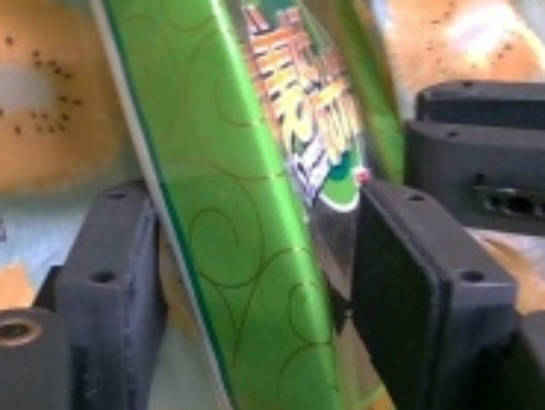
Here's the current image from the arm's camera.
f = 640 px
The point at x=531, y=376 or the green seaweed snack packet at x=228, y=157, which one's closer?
The point at x=531, y=376
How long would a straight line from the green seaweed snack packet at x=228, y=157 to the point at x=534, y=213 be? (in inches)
3.0 inches
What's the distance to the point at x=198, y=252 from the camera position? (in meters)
0.095 meters
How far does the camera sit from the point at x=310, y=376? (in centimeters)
9.3 centimeters
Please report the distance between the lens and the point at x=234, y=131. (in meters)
0.092 meters
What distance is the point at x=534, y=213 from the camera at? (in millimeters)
137 millimeters
